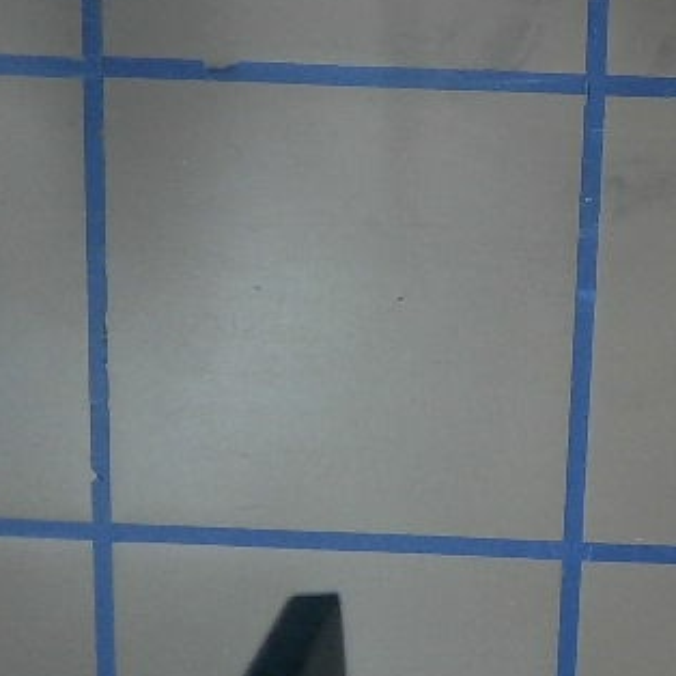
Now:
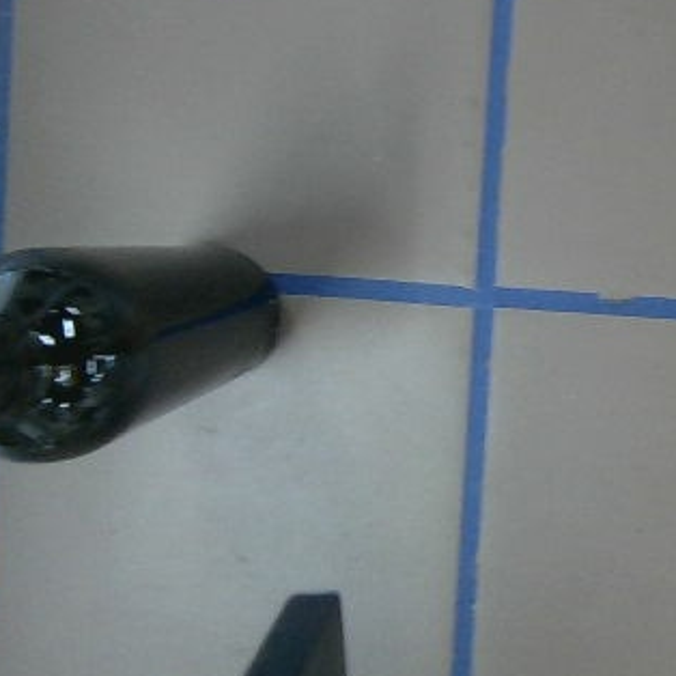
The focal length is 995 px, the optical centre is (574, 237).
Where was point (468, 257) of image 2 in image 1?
[73, 28]
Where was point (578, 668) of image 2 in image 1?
[210, 419]
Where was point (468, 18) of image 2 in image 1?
out of view
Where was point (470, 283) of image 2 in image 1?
[77, 53]
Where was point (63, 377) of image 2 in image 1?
out of view
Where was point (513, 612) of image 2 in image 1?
[145, 369]
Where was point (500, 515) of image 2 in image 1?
[125, 278]
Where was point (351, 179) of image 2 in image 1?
out of view
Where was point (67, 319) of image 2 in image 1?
out of view
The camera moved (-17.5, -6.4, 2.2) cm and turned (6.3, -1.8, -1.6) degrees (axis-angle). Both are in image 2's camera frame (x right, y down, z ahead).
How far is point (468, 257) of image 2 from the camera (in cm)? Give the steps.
Same point in image 1: (73, 28)
Lens distortion: small
With the camera's turn undone = (73, 28) rotated by (-6.3, 1.8, 1.6) degrees = (124, 129)
Disparity in x = 124 − 468 = -344 px
Pixels from centre = 124 − 574 = -450 px
Depth = (focal length × move right − pixels from centre × move ahead) ÷ disparity = (995 × (-17.5) − (-450) × 2.2) ÷ (-344) = (-17412.5 − (-990)) ÷ (-344) = -16422.5 ÷ (-344) = 47.7 cm
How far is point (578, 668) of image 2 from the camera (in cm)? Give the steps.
Same point in image 1: (210, 419)
Lens distortion: small
With the camera's turn undone = (210, 419) rotated by (-6.3, 1.8, 1.6) degrees = (230, 522)
Disparity in x = 230 − 578 = -348 px
Pixels from centre = 230 − 574 = -344 px
Depth = (focal length × move right − pixels from centre × move ahead) ÷ disparity = (995 × (-17.5) − (-344) × 2.2) ÷ (-348) = (-17412.5 − (-756.8)) ÷ (-348) = -16655.7 ÷ (-348) = 47.9 cm
